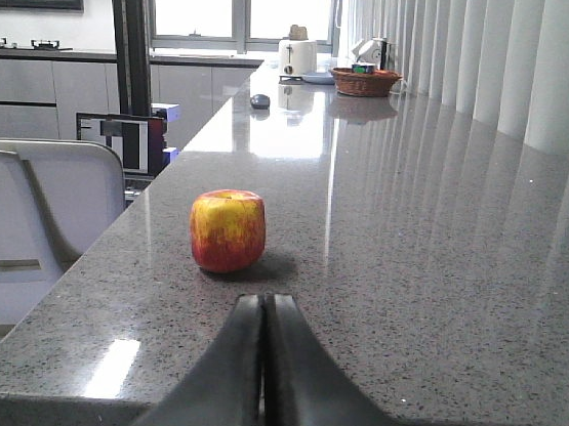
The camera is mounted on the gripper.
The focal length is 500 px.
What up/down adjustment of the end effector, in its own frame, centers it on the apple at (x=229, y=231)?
10.3 centimetres down.

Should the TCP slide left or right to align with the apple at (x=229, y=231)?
Left.

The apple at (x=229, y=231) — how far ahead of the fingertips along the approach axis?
28.1 centimetres.

